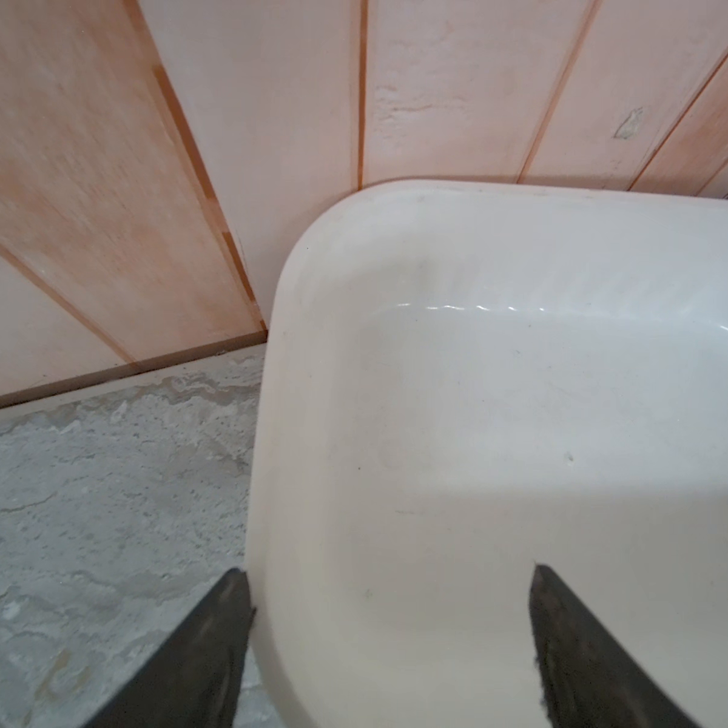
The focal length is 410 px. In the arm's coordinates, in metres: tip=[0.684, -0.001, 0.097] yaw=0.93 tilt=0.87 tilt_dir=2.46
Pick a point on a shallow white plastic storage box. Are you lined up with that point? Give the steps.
Shallow white plastic storage box: at (464, 202)
Spot straight below the gripper: (386, 574)
Offset right in the image: about 0.026 m
Offset up in the image: about 0.118 m
Image right, in the arm's axes = (cos(yaw), sin(yaw)) = (cos(0.93), sin(0.93)) = (0.598, 0.802)
Image up, in the arm's axes = (-sin(yaw), cos(yaw)) = (-0.802, 0.598)
Move = offset right * image right + offset up * image up = 0.026 * (0.598, 0.802) + 0.118 * (-0.802, 0.598) = (-0.079, 0.091) m
Target = tip + move = (0.684, -0.001) + (-0.079, 0.091) = (0.605, 0.090) m
Length of the move = sqrt((-0.079)^2 + 0.091^2) = 0.121 m
Lined up (within 0.02 m)? 0.121 >= 0.02, so no
